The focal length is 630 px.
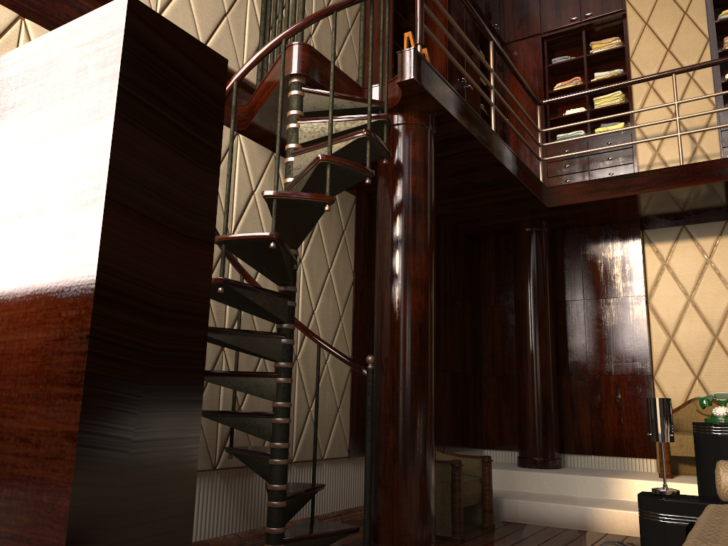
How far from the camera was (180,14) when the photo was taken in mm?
3149

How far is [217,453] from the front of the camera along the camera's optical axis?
310 cm

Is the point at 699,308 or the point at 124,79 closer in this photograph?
the point at 124,79

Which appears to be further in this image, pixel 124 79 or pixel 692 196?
pixel 692 196

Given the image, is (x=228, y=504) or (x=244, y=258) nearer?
(x=244, y=258)

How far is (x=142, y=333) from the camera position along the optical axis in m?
1.31

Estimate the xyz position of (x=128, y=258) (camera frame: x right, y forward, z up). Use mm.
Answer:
(-484, 1296, 30)

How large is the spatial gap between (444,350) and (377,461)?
1.99 meters

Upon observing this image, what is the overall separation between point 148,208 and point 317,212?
1.24 m

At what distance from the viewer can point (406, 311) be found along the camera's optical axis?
10.0ft

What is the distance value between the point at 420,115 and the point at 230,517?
2259 mm

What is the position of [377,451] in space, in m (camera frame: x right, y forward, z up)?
(0.07, 2.98, -0.85)

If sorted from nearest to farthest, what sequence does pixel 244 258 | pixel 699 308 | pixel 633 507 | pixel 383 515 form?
pixel 244 258
pixel 383 515
pixel 633 507
pixel 699 308

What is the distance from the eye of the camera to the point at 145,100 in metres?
1.37

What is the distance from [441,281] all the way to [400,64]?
2.25 meters

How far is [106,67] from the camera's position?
4.43 feet

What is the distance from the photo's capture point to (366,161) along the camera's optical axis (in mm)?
2666

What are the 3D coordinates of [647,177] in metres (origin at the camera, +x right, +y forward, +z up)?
(1.99, 4.42, 0.67)

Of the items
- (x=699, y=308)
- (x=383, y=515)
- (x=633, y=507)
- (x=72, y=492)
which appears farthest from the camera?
(x=699, y=308)

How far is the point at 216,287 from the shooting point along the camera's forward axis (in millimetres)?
2475

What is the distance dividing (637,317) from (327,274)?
252 cm

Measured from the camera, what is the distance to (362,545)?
3.24m

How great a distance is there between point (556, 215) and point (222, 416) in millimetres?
3221
